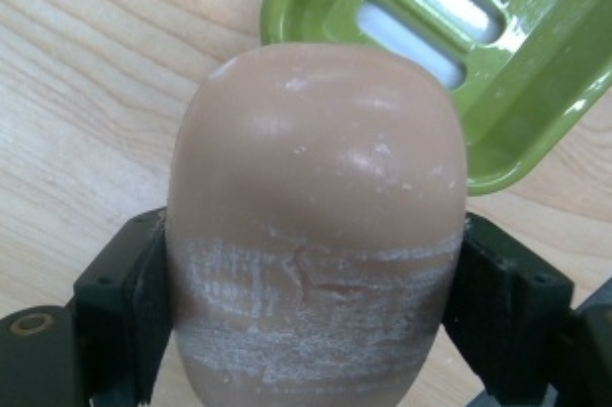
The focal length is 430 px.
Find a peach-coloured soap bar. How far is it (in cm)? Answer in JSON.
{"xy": [316, 215], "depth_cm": 6.7}
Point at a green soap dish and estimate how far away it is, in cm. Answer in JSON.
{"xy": [527, 48], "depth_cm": 14.0}
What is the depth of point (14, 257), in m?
0.188
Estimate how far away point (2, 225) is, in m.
0.181
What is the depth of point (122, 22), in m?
0.146
